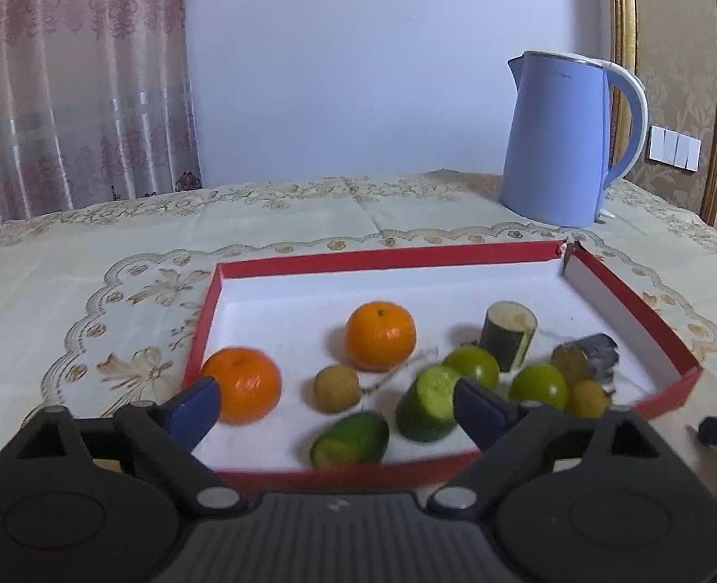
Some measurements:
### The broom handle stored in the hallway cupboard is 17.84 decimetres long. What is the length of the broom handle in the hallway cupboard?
The broom handle is 17.84 decimetres long.

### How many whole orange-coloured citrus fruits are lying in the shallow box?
There are two orange citrus fruits in the box.

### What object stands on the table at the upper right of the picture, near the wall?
It is a light blue kettle with a handle.

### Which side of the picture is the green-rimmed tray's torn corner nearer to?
The right, but the rim is red

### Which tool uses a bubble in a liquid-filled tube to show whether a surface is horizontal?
A spirit level

### From where this photo was taken, how far away is the small brown longan at pixel (x=337, y=388)?
In this image, the depth of the small brown longan at pixel (x=337, y=388) is roughly 0.210 meters.

